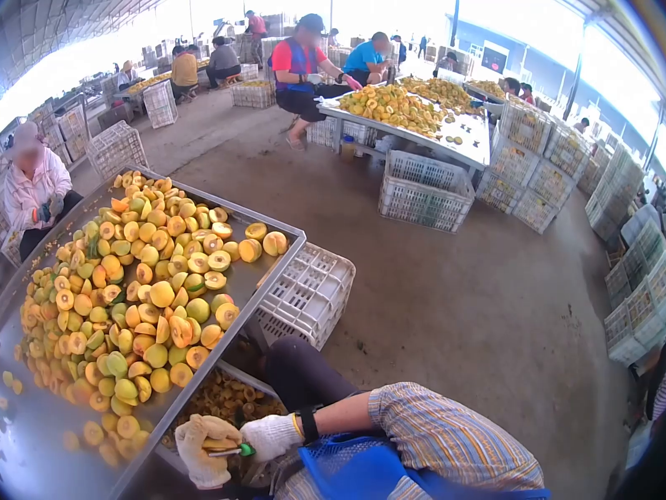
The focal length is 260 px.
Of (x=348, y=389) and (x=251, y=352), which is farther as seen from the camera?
(x=251, y=352)

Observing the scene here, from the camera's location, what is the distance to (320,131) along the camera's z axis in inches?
75.55

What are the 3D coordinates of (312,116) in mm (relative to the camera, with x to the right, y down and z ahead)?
(-139, -1027, 1779)

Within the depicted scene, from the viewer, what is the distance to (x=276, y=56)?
1.480 meters

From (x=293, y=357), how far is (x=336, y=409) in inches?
6.21

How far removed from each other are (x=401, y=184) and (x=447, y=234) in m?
0.442

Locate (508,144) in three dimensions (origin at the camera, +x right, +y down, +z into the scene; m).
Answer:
(1.216, -0.703, 1.330)

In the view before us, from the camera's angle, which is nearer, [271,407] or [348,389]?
[348,389]

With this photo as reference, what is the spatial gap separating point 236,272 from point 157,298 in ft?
0.782

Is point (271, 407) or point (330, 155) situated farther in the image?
point (330, 155)

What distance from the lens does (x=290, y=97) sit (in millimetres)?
1721

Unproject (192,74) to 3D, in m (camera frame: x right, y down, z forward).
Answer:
(-1.902, -2.475, 2.545)

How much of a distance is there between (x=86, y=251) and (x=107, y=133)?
120.7 centimetres

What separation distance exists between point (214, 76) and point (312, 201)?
3.515 metres

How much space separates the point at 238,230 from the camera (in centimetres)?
75.6

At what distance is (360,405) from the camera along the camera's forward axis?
0.354 meters

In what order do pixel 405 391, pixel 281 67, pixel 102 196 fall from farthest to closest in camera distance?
pixel 281 67
pixel 102 196
pixel 405 391

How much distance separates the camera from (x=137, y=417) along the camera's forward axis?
14.19 inches

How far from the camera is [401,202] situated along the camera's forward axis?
1.370 metres

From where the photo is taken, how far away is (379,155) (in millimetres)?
1988

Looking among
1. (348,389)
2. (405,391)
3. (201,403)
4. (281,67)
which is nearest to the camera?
(405,391)

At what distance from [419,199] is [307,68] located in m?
1.331

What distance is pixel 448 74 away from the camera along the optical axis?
359.1 cm
